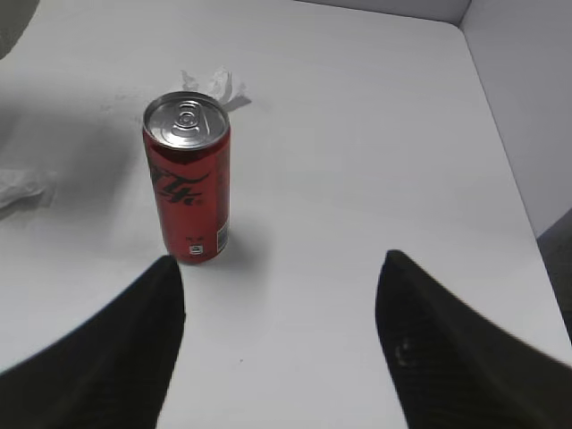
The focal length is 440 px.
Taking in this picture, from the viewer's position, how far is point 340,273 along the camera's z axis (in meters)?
0.390

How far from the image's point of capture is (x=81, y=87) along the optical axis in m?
0.507

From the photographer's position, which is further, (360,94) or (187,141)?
(360,94)

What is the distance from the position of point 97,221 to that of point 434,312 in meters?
0.368

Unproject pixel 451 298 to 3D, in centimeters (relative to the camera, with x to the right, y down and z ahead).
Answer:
(3.5, 2.1, 9.4)

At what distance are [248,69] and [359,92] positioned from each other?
5.72 inches

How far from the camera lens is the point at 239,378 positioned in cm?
32.4

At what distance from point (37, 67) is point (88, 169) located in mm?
182

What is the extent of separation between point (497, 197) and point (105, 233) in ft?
1.284

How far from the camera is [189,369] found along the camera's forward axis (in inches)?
12.78

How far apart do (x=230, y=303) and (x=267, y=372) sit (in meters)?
0.063

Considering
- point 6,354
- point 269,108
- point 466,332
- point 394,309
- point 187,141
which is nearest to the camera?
point 466,332

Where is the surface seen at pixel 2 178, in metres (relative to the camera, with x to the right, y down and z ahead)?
(-0.258, -0.018, 0.400)

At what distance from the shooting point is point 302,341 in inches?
13.66

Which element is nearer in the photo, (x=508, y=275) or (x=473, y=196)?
(x=508, y=275)

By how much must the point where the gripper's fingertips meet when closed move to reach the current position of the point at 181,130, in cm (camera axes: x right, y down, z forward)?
(-6.5, -6.8, 15.2)

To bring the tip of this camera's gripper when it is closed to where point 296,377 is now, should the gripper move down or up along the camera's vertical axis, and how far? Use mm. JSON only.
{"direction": "down", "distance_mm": 109}

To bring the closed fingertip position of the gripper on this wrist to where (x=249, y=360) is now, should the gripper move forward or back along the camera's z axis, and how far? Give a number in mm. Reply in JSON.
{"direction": "forward", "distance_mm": 212}

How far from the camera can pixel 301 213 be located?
0.427 meters

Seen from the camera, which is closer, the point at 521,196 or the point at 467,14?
the point at 521,196

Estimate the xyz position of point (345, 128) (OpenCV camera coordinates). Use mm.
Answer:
(67, -82, 511)

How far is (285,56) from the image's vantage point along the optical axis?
1.928ft

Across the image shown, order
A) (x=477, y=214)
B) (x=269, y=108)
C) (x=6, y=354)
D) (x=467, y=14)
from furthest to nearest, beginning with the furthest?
1. (x=467, y=14)
2. (x=269, y=108)
3. (x=477, y=214)
4. (x=6, y=354)

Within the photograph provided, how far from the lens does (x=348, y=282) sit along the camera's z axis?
1.259 feet

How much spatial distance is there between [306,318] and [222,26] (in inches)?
17.27

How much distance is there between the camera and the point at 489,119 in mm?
548

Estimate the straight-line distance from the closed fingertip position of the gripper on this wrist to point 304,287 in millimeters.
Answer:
261
